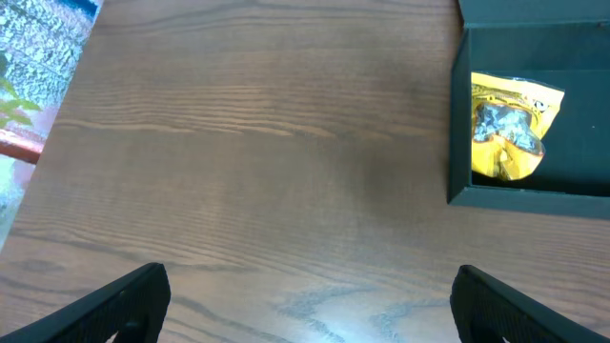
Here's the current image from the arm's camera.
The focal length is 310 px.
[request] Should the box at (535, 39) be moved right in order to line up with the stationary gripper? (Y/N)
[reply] N
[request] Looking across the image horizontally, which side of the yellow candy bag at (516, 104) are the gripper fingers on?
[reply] left
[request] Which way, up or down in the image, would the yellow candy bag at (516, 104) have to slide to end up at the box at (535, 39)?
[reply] up
